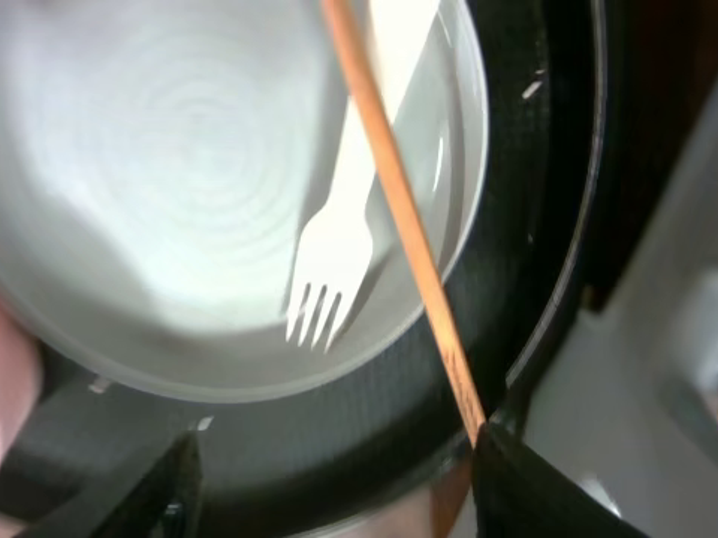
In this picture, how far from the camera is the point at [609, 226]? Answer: 170 mm
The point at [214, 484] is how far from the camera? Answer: 236 mm
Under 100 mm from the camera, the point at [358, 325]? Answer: No
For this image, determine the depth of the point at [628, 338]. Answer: 154 mm
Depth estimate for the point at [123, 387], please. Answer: 217 mm
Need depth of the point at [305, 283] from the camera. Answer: 195 mm
